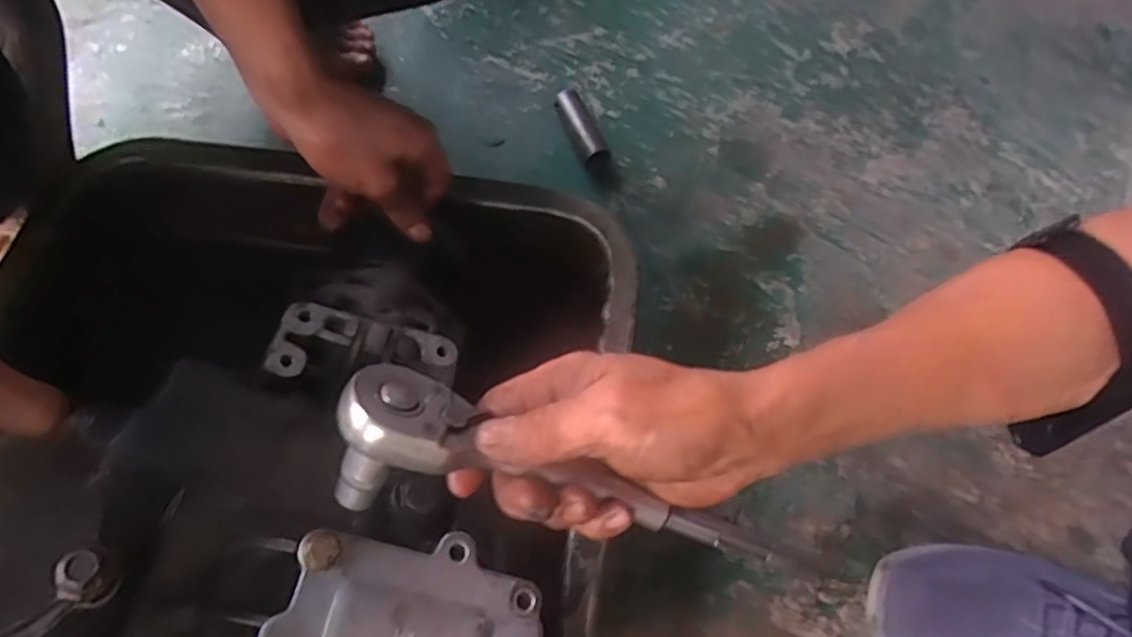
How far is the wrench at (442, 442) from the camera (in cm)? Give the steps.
Edges: (334, 487), (822, 558)
Real size parallel to the image plane ≈ 22.5 cm
Size in the image = √((822 - 334)² + (558 - 487)²) = 493 px
Focal length ≈ 700 px
Depth = focal length · real size / size in the image = 700 · 22.5 / 493 = 31.9 cm
